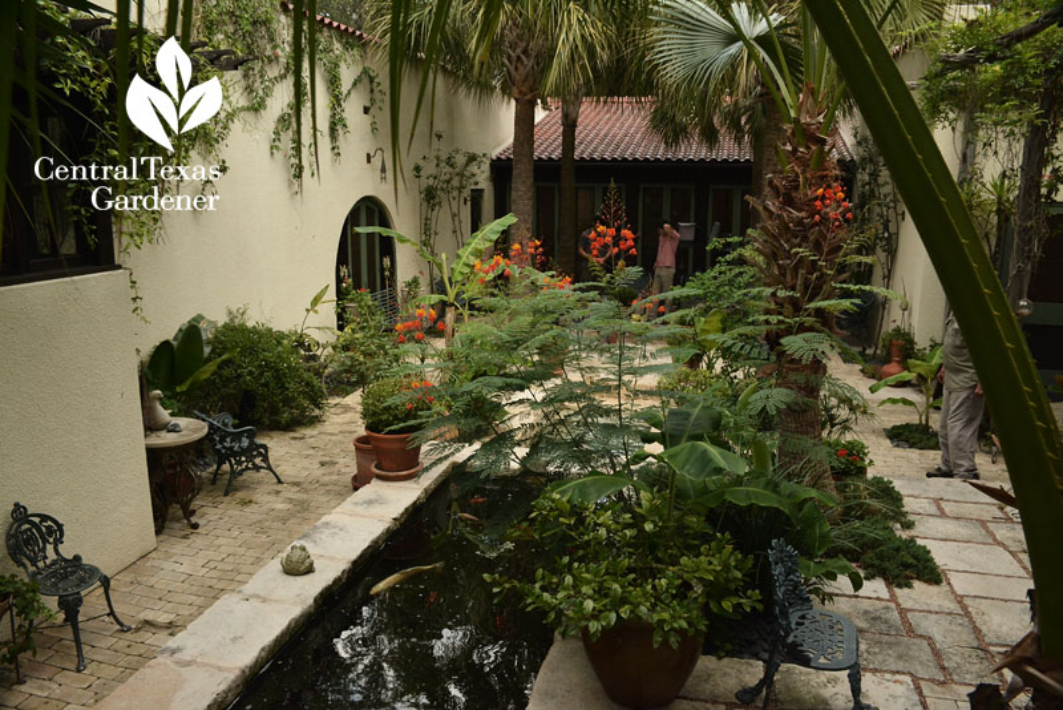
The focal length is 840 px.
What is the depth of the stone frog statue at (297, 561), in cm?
587.9
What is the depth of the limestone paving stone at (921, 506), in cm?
713.7
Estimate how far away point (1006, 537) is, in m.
6.60
